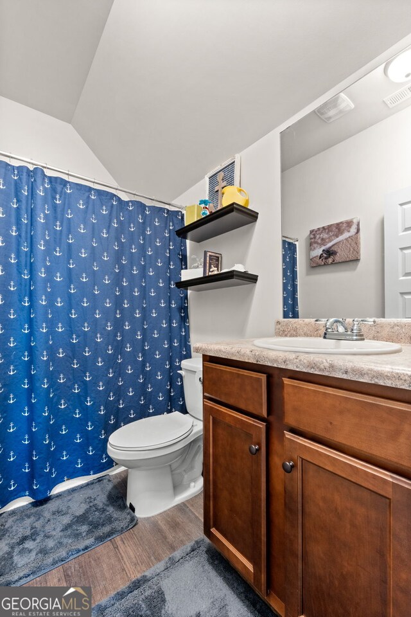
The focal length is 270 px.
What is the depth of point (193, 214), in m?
1.902
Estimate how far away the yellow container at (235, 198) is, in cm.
160.4
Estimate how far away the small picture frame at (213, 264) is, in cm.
174.7
